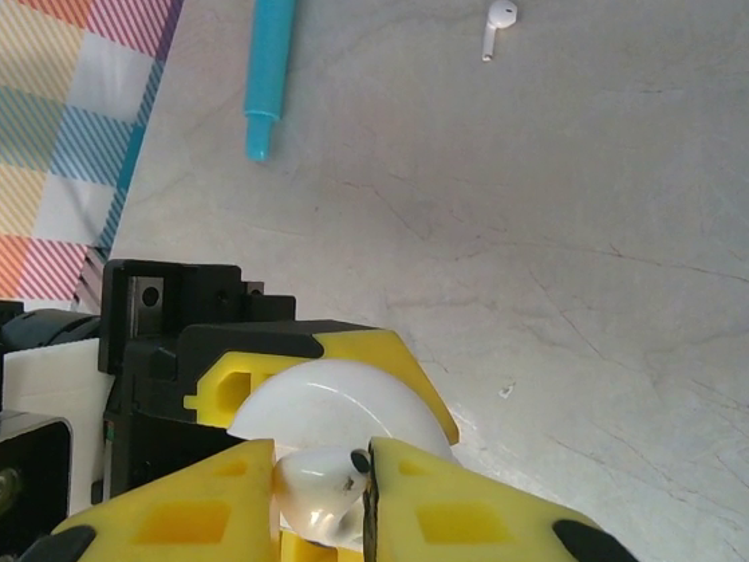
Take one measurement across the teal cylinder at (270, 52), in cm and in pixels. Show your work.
Physical span ≈ 3.2 cm
Edge pixels: (249, 50), (288, 55)
Span in the image = √((288 - 249)² + (55 - 50)²) = 39 px
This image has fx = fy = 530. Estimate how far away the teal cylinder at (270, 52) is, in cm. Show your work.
Distance from the camera = focal length · physical span / span in the image = 530 · 3.2 / 39 = 43.5 cm
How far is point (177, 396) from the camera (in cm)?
13.6
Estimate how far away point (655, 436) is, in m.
0.238
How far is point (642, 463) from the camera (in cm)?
24.1
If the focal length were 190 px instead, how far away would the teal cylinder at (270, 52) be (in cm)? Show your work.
Distance from the camera = focal length · physical span / span in the image = 190 · 3.2 / 39 = 15.6 cm
